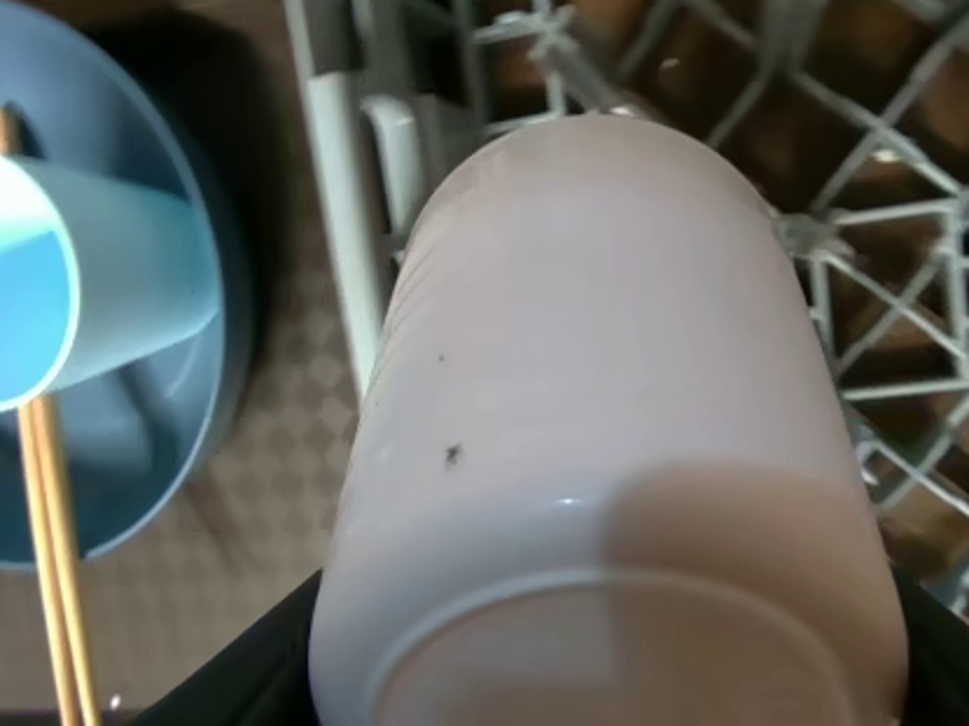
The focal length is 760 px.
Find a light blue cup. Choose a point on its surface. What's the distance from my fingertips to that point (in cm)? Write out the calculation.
Where the fingertips would meet: at (575, 627), depth ≈ 9.5 cm
Light blue cup: at (36, 267), depth ≈ 25.2 cm
Ahead = object depth − fingertip depth = 25.2 − 9.5 = 15.7 cm
Right of the fingertips ≈ -18.2 cm
Down from the fingertips ≈ -6.2 cm
Straight-line distance = √(ahead² + right² + down²) = √(15.7² + (-18.2)² + (-6.2)²) = 24.8 cm
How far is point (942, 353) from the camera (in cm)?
24.1
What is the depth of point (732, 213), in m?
0.103
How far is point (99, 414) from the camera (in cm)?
31.3
